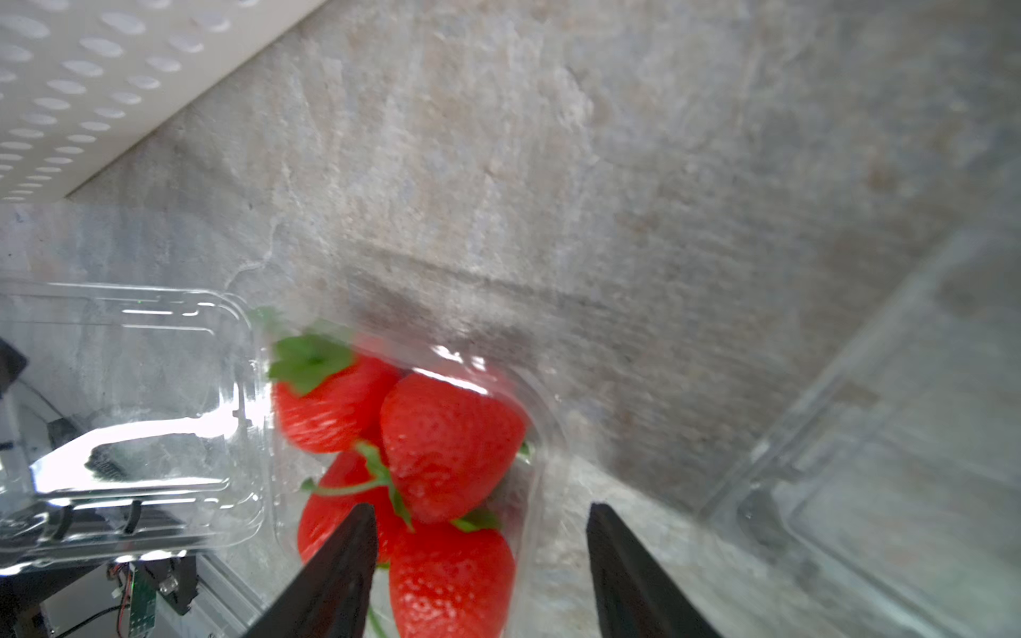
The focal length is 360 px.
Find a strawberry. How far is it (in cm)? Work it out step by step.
Location: (452, 433)
Endpoints: (382, 435), (504, 474)
Apparent span = sqrt((504 - 382)^2 + (474 - 435)^2) = 128 px
Physical span: about 3.8 cm
Depth = focal length * physical span / apparent span = 360 * 3.8 / 128 = 10.7 cm
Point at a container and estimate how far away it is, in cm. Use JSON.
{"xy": [133, 408], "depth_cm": 24.7}
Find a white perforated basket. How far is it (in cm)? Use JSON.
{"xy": [104, 65], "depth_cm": 11.5}
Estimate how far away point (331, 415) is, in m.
0.11
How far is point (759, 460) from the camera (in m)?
0.09
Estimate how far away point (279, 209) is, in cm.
14.6
